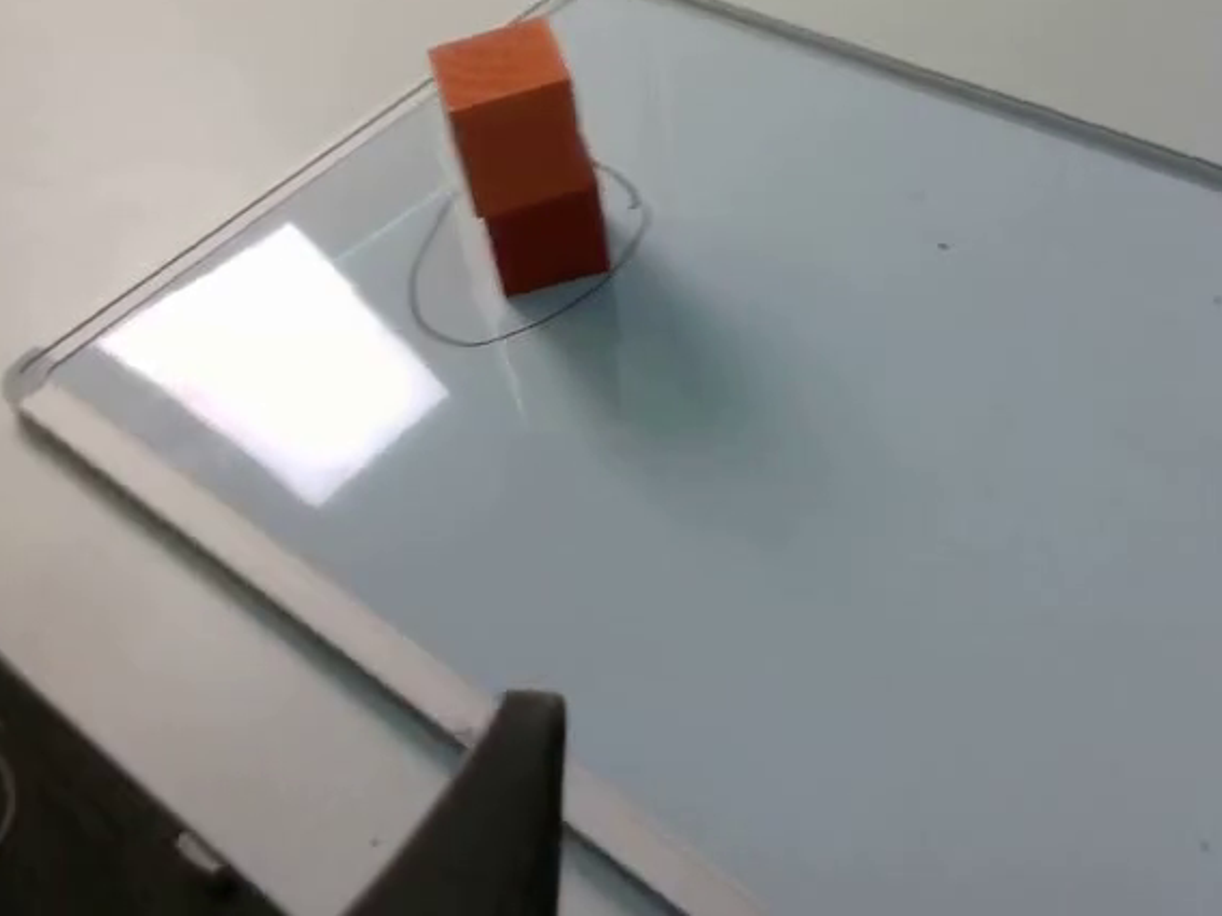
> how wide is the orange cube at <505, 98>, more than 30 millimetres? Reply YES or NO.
YES
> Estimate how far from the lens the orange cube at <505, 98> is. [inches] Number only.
19.5
